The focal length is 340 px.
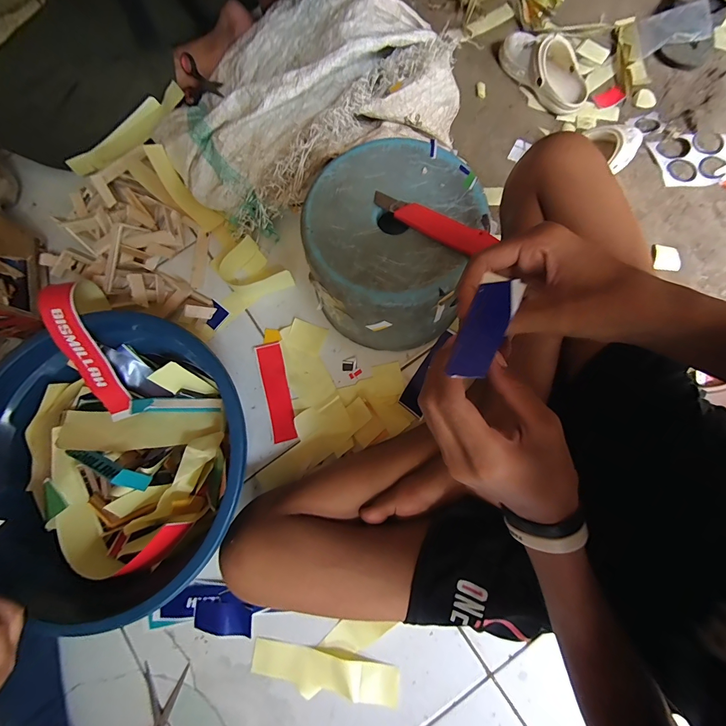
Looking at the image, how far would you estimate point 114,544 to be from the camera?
47.1cm

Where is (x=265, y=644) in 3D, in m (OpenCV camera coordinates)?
(-0.133, 0.386, 0.473)

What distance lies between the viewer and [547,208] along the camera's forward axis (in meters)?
0.442

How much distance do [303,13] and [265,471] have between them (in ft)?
2.370

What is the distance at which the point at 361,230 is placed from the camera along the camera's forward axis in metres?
0.418

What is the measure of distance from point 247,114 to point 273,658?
78.6cm

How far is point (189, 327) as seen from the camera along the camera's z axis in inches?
22.18

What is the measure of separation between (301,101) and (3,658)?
0.749m

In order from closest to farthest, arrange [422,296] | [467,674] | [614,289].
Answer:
[614,289]
[422,296]
[467,674]

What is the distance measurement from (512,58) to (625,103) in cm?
27.6

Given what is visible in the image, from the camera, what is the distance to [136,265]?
576mm

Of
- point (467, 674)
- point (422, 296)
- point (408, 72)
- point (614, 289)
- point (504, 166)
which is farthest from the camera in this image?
point (504, 166)

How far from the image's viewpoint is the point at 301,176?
0.514 metres

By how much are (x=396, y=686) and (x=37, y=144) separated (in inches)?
39.43

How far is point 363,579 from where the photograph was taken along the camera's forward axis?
384 millimetres

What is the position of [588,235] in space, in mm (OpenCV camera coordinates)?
(278, -157, 423)

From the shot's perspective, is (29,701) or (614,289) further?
(29,701)

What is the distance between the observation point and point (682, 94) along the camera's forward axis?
74.9 centimetres

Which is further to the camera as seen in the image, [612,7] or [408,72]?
[612,7]

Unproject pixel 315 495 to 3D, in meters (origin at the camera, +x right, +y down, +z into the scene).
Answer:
(-0.061, 0.170, 0.441)

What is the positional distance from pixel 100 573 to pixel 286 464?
0.832 feet

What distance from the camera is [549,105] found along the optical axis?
2.535 ft

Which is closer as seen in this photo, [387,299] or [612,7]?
[387,299]
